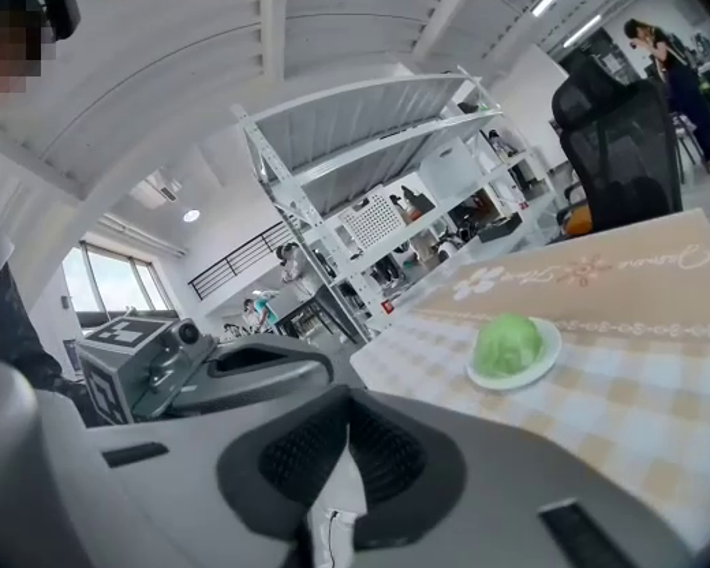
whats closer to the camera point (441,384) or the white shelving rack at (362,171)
point (441,384)
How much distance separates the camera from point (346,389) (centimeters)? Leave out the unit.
9.6
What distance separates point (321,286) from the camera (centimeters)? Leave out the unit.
245.9
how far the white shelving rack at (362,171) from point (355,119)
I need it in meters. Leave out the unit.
0.502
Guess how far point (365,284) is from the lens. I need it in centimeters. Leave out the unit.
78.3
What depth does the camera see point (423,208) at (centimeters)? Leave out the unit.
98.8
